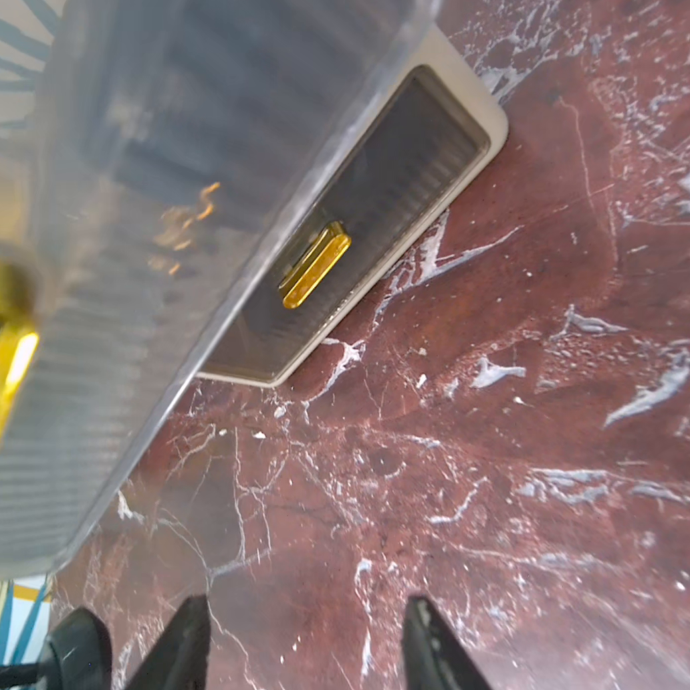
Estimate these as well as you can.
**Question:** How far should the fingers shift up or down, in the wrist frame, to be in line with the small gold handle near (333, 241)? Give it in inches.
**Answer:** Up by 1.5 in

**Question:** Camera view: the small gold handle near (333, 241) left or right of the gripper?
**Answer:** Right

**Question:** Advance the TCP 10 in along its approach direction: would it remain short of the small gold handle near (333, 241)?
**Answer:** No

